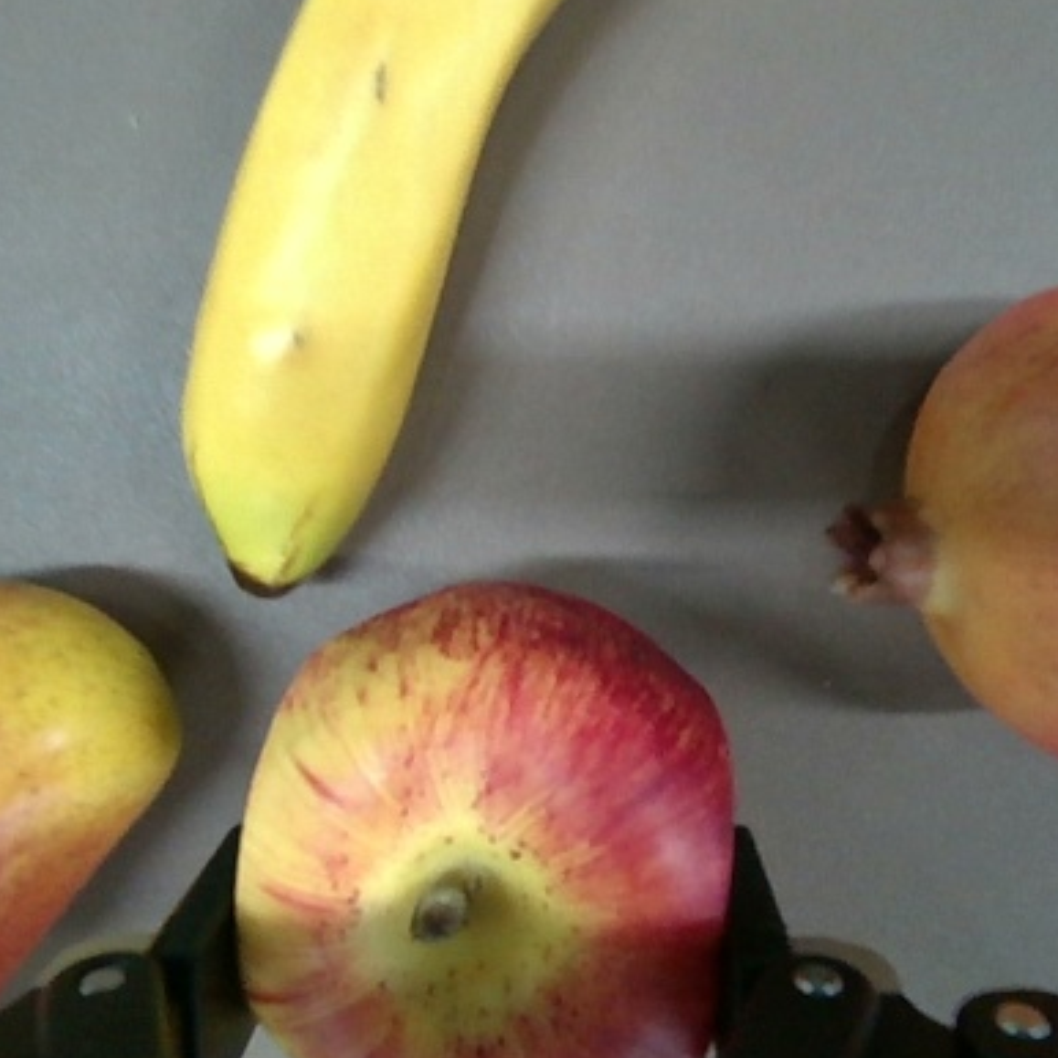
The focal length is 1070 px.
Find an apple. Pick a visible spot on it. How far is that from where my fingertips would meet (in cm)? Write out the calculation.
Where the fingertips would meet: pixel (487, 912), depth: about 16.4 cm
Apple: pixel (486, 862), depth: about 12.6 cm
Ahead = object depth - fingertip depth = 12.6 - 16.4 = -3.8 cm
Right of the fingertips: about 0.2 cm
Down from the fingertips: about -2.1 cm
Straight-line distance = sqrt(ahead^2 + right^2 + down^2) = sqrt((-3.8)^2 + 0.2^2 + (-2.1)^2) = 4.3 cm
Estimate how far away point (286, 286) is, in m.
0.159
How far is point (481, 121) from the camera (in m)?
0.163
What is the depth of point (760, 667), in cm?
19.6
